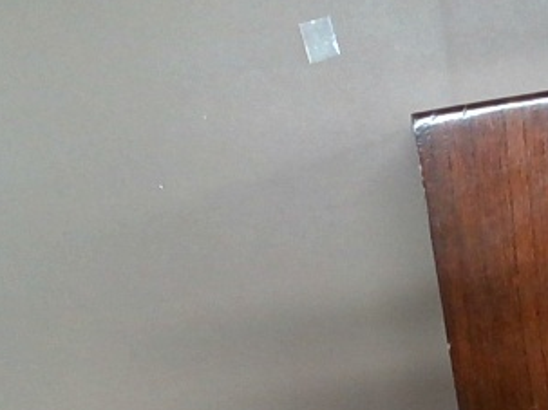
What depth would a depth sensor at the camera report for point x=440, y=282?
~12.9 inches
Point x=447, y=407: less than 50 inches from camera?
yes
At what distance from the camera does point x=456, y=264 appear?
~12.8 inches
Which is farther from the spot the photo was taken from, point x=442, y=197 or point x=18, y=270?
point x=18, y=270
camera to point x=351, y=31 distance pls
~20.9 inches
Taking 40 inches as the threshold, is point x=489, y=78 beyond it from the camera?
no
